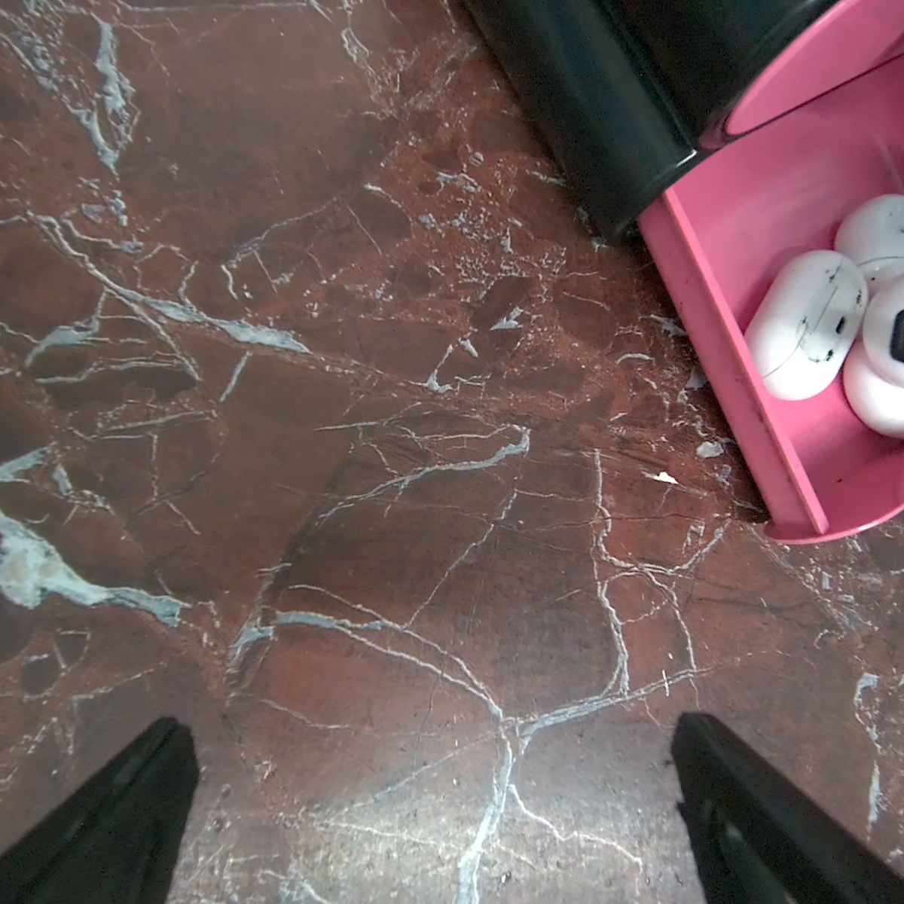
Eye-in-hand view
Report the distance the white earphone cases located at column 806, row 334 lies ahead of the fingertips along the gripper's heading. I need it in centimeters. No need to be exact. 14
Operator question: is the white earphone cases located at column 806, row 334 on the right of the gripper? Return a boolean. True
